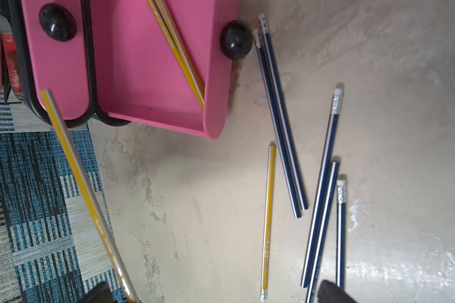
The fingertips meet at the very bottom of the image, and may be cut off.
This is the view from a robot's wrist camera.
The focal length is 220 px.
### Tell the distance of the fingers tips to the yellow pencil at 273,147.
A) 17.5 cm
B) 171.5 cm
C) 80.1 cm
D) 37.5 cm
A)

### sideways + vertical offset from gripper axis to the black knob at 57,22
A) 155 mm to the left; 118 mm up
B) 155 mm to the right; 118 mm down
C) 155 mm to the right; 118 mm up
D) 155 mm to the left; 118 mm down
A)

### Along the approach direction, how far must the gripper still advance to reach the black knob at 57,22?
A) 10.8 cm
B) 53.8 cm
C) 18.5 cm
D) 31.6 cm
C)

